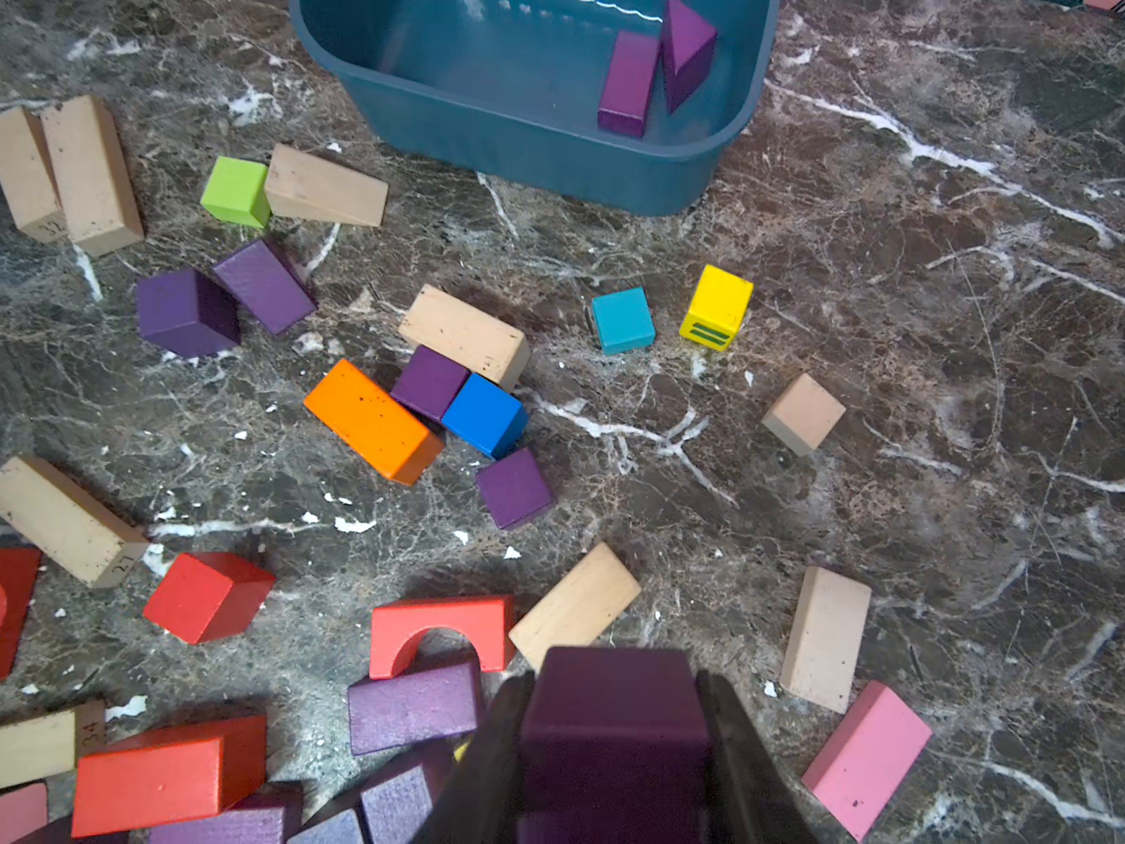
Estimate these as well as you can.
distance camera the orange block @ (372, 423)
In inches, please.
Approximately 9.3 in.
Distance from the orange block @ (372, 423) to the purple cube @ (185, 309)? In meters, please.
They're about 0.114 m apart.
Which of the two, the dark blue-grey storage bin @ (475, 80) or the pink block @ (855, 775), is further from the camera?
The dark blue-grey storage bin is the farther one.
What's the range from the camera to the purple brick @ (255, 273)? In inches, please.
About 10.1 in from the camera.
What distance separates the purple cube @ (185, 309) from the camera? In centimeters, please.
That's 24.2 cm.
